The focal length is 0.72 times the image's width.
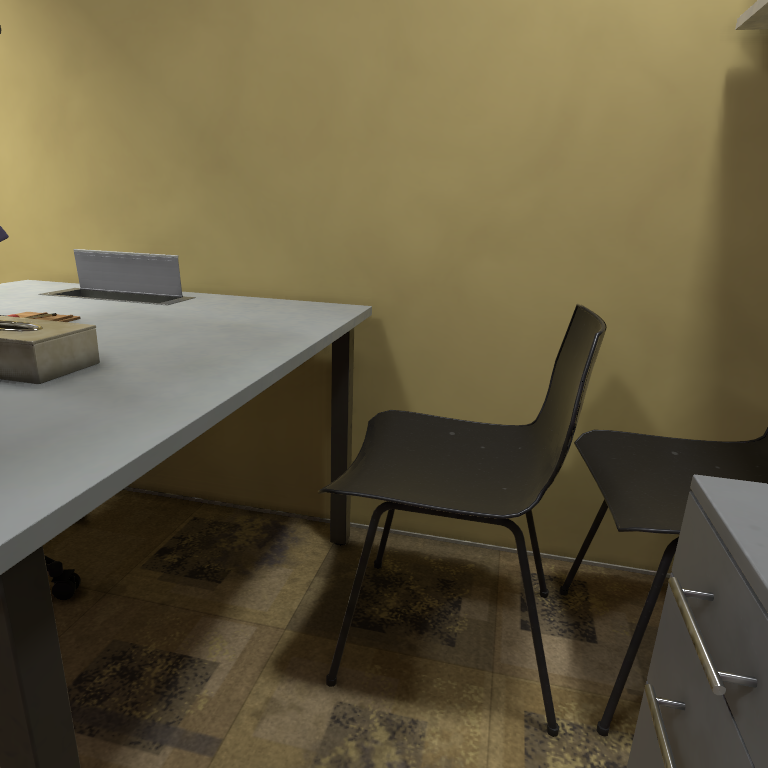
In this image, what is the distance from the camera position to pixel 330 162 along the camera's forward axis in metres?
1.50

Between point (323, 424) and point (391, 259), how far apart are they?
548mm

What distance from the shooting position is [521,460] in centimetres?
126.2

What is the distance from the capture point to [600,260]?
4.646 feet

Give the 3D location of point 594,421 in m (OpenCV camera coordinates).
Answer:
(0.580, 0.103, 1.538)

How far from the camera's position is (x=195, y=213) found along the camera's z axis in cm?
162.6

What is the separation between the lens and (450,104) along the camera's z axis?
4.563 feet

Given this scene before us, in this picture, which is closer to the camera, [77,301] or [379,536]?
[77,301]

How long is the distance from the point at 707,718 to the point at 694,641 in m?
0.13

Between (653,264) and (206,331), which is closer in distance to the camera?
(206,331)

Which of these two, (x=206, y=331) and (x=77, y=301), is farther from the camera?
(x=77, y=301)

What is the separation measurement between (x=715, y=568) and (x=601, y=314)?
907mm

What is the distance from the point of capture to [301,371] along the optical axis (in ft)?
5.56

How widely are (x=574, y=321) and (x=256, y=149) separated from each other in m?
0.97

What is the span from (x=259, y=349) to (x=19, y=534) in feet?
2.04

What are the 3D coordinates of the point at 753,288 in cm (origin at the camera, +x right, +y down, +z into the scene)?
(89.8, -23.2, 135.7)

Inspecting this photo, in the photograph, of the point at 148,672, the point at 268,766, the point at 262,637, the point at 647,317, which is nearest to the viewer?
the point at 268,766

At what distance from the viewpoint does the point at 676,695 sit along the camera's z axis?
2.420ft

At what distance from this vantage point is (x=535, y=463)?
122.0cm

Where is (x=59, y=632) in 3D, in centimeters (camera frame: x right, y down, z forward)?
(-77.1, 59.1, 132.6)

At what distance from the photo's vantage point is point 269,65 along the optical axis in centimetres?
146.1

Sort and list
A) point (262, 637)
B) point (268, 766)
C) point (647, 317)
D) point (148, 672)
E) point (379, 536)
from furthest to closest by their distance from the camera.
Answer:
point (379, 536), point (647, 317), point (262, 637), point (148, 672), point (268, 766)

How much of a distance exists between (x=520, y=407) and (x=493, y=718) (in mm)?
770
